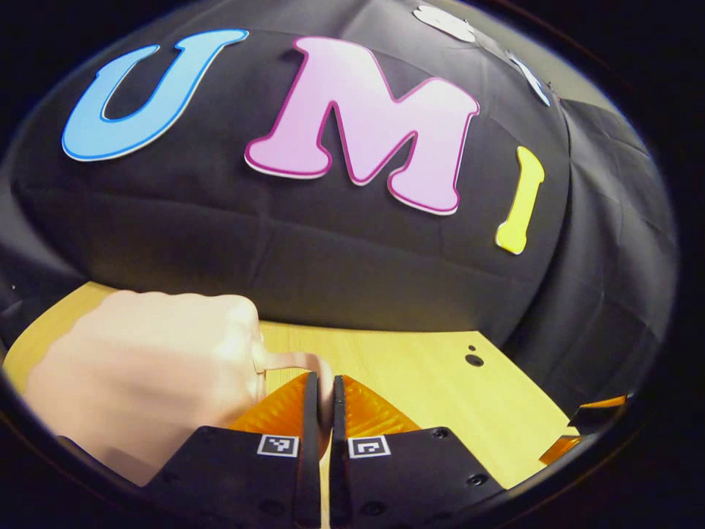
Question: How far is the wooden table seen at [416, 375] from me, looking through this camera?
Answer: About 0.439 metres

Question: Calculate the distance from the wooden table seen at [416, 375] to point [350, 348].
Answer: About 0.160 metres

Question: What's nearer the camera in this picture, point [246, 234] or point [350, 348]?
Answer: Point [246, 234]

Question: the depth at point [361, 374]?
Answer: About 0.410 metres

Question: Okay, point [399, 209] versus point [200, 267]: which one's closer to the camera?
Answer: Point [200, 267]

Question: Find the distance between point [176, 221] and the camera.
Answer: About 0.270 metres

